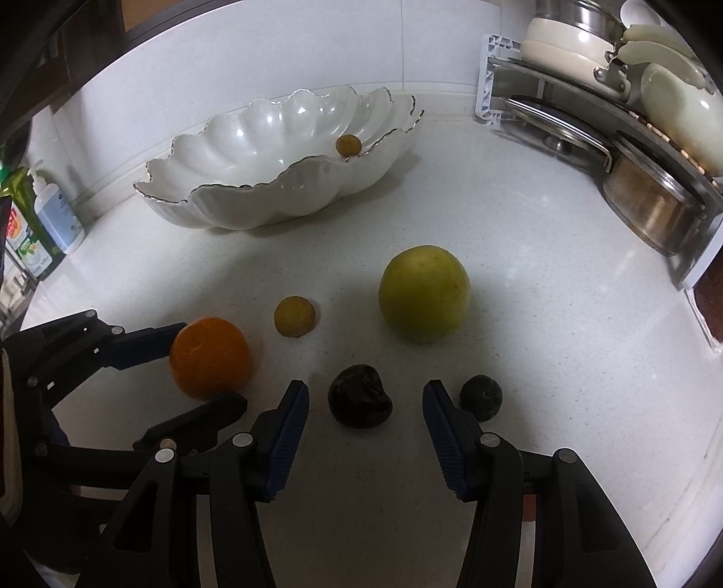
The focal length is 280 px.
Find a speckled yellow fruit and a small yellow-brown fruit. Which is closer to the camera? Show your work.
Speckled yellow fruit: pixel (425, 282), depth ≈ 12.2 cm
Small yellow-brown fruit: pixel (347, 144), depth ≈ 24.8 cm
Depths: 12.2 < 24.8
Closer to the camera: speckled yellow fruit
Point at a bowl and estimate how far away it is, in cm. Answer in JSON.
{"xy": [265, 164], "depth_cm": 27.8}
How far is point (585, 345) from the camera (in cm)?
13.8
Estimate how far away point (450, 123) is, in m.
0.357
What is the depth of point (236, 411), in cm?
11.7
